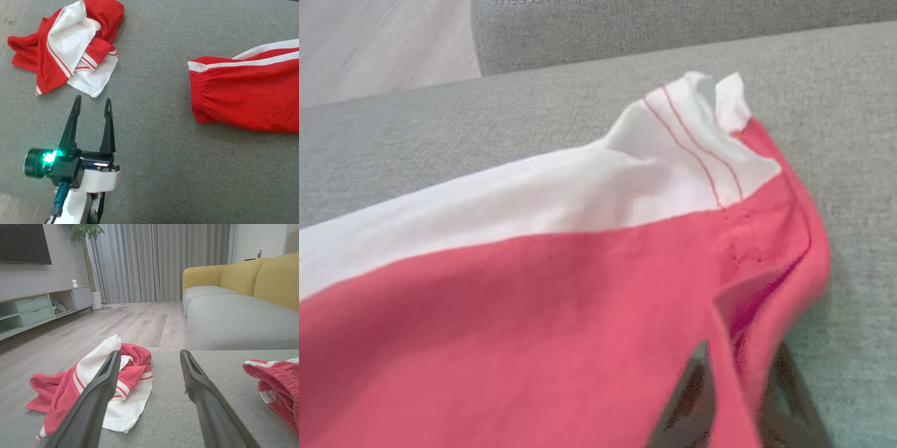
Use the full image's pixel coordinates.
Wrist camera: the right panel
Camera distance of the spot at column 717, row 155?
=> around 12.7cm
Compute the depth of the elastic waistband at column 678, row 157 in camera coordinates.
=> around 13.0cm
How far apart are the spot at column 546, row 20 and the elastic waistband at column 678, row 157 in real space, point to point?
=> around 28.3cm
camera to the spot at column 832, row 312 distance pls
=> around 10.0cm
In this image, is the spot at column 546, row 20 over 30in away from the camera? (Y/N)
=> N
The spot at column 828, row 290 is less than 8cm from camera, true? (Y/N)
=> N
